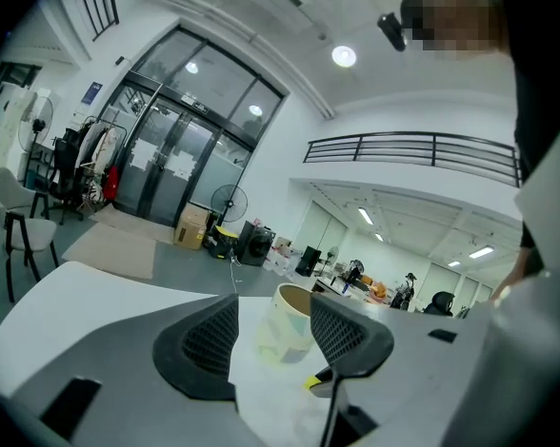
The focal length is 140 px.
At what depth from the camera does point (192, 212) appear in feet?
8.51

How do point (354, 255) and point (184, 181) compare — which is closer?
point (184, 181)

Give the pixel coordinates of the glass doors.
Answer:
(172, 145)

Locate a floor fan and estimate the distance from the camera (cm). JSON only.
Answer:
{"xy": [230, 203], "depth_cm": 287.2}

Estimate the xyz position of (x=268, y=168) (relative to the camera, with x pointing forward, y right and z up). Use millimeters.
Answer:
(3556, -300, 1411)

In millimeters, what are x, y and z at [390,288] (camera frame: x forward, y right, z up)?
(4832, 4627, -2685)

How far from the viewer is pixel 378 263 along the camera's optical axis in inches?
214.69

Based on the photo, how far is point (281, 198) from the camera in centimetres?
404.0

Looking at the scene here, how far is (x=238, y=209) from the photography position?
10.889 feet

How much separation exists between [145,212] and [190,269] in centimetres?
190.5

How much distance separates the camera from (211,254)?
8.233 ft

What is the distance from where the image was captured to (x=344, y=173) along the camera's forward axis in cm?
271.7

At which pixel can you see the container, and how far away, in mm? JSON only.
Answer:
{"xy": [286, 332], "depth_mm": 304}

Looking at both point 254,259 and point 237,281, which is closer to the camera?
point 237,281

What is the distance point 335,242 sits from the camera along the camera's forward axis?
6452 mm

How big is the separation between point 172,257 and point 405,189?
12.047ft

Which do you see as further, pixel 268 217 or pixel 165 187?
pixel 268 217

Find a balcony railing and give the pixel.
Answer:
[414,145]

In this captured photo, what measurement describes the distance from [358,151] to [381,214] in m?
2.04

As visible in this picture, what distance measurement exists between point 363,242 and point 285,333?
7069mm

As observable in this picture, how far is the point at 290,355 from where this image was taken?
0.30 m
